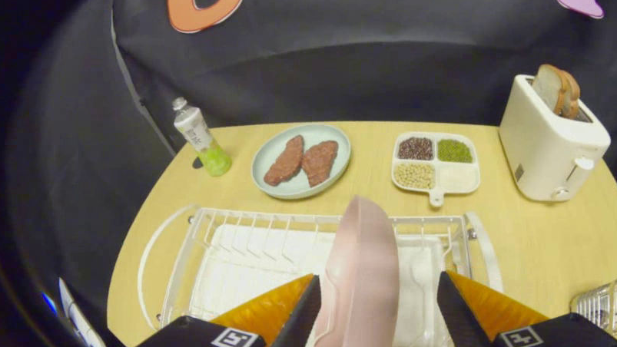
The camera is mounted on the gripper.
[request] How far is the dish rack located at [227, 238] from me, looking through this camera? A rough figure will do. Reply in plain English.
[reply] Relative to the camera, the dish rack located at [227, 238] sits at a depth of 413 mm.
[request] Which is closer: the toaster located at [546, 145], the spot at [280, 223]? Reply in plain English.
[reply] Between the spot at [280, 223] and the toaster located at [546, 145], the nearer to the camera turns out to be the toaster located at [546, 145].
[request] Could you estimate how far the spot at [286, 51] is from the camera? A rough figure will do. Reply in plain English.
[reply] The camera's distance to the spot at [286, 51] comes out to 552 mm.
